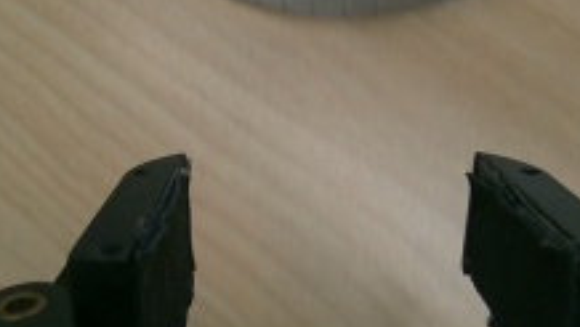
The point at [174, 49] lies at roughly 197 millimeters from the camera.
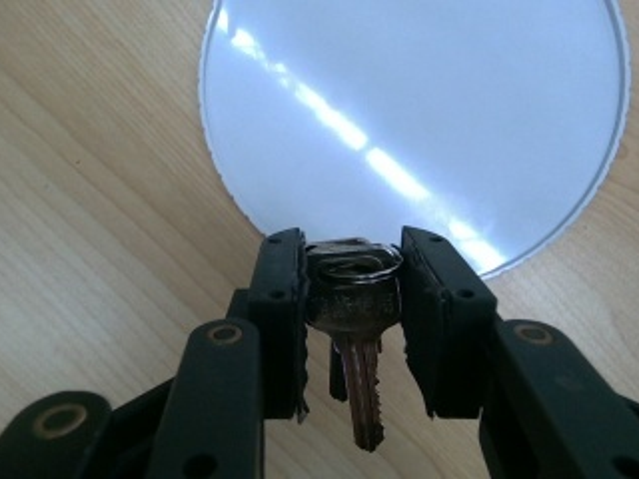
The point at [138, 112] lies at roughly 189 millimeters from the camera.
